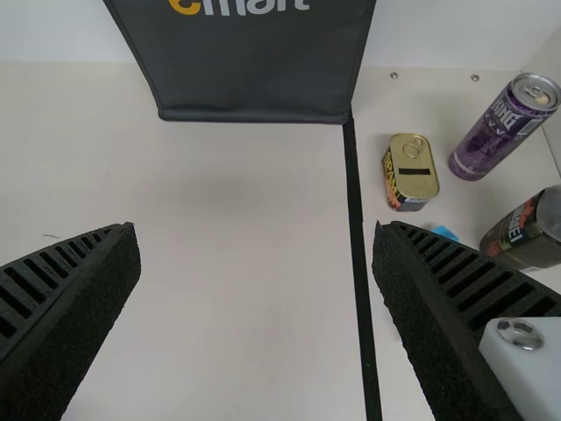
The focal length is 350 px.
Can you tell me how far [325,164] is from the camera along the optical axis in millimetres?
512

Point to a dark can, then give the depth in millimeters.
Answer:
(525,231), 366 millimeters

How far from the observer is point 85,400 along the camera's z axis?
378mm

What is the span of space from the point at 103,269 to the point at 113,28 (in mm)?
584

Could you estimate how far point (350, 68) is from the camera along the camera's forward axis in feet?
1.487

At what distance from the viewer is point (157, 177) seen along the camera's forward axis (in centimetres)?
49.9

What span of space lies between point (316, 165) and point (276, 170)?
6.0cm

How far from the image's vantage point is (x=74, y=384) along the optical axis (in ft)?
0.250

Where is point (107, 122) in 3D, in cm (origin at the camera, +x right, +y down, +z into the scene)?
(-27.4, -13.8, 53.9)

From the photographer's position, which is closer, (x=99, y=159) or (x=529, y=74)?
(x=529, y=74)

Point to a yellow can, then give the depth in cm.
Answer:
(413,172), 45.6 cm

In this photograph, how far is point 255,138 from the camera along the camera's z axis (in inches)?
20.86

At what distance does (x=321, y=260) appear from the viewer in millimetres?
451

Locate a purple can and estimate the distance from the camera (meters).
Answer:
(505,126), 0.401 meters

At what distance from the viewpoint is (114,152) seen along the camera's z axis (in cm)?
51.6

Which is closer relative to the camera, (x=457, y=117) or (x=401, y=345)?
(x=401, y=345)

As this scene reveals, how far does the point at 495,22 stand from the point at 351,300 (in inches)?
18.86

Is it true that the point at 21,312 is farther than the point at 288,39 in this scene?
No

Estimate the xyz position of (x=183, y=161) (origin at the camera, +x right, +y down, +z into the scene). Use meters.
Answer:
(-0.145, -0.072, 0.510)

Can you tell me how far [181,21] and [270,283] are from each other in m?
0.328
